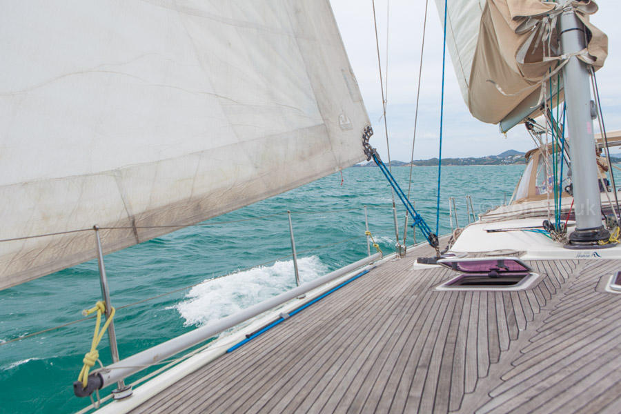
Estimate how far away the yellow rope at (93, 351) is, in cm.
169.2
